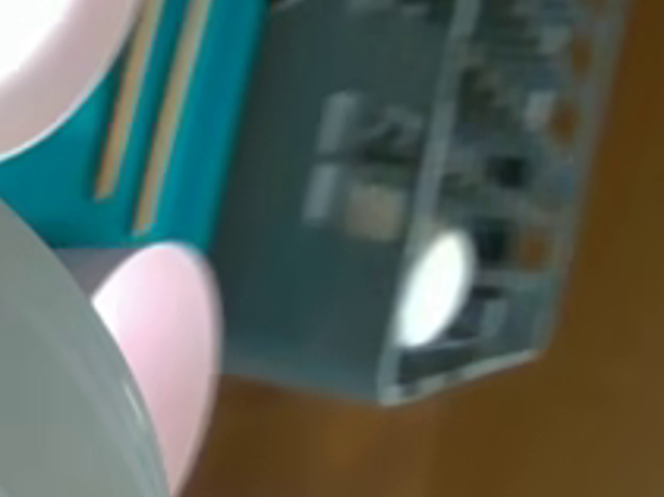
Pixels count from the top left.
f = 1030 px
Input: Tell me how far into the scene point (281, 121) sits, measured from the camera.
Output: Roughly 0.465 meters.
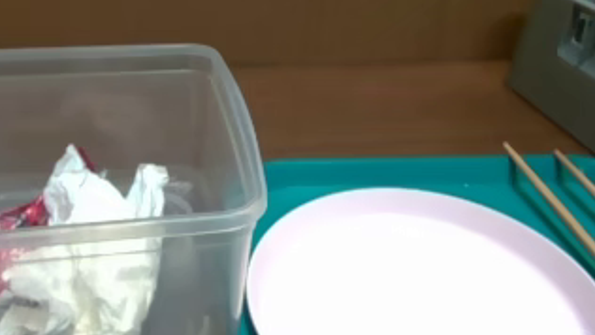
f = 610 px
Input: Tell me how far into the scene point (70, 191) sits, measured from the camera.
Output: Roughly 0.330 meters.
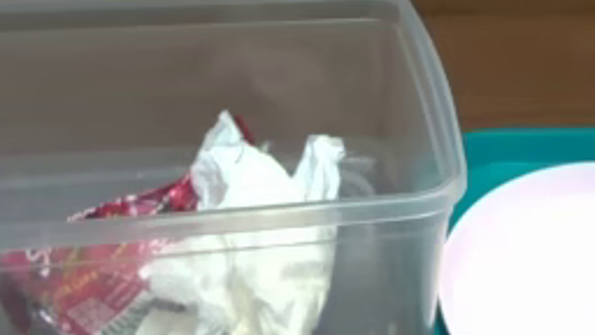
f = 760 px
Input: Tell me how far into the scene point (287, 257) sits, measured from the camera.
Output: Roughly 0.252 meters.
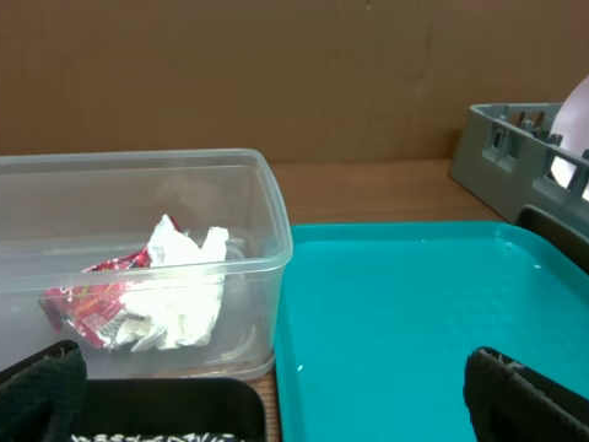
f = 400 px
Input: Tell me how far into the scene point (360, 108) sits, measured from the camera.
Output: Roughly 0.594 meters.
